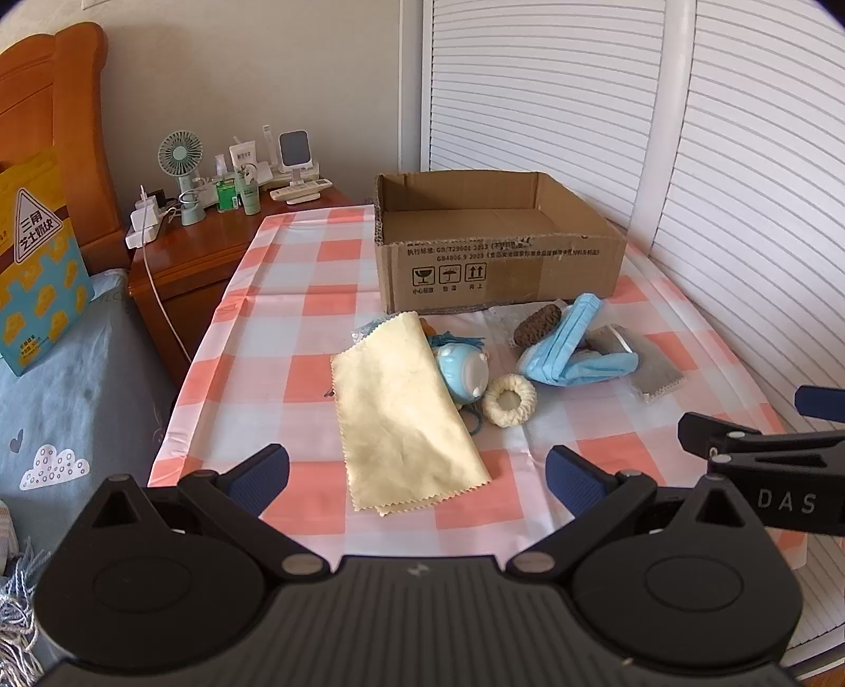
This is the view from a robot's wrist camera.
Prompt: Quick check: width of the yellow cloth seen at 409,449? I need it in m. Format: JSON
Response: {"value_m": 0.085}

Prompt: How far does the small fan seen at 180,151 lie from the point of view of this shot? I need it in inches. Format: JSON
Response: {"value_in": 25.3}

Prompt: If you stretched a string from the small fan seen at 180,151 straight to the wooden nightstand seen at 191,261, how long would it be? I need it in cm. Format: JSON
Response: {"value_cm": 28.7}

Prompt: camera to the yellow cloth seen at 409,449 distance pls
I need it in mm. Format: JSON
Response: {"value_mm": 270}

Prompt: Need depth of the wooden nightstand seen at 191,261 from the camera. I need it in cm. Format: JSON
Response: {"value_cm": 60.7}

